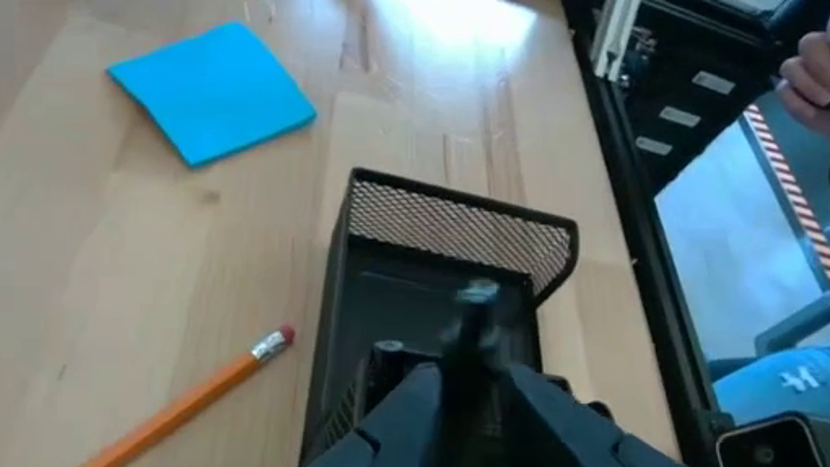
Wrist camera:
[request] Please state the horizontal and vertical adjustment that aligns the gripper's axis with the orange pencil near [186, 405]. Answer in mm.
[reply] It's 92 millimeters left and 47 millimeters down in the gripper's frame.
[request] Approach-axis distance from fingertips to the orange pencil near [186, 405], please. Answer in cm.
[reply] Close to 7.0 centimeters.
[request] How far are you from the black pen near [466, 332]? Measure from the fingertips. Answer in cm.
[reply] 1.5 centimeters in a straight line.
